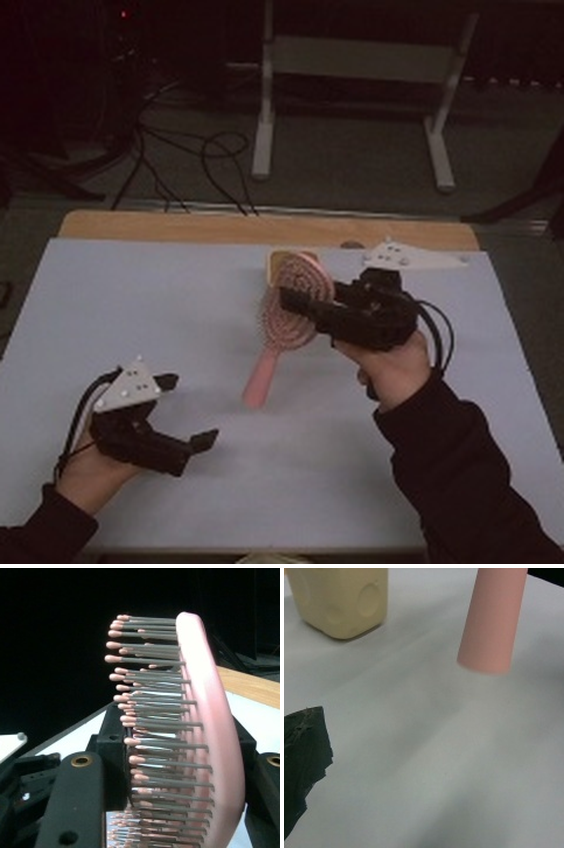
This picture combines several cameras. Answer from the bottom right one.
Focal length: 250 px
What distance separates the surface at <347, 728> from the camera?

20.9cm

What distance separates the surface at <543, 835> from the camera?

16.9cm

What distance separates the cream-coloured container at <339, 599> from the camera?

24.1cm

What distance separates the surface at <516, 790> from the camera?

18.9cm

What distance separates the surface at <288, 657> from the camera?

25.6cm

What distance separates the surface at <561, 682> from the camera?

28.0cm

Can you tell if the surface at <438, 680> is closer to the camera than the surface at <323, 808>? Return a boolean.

false

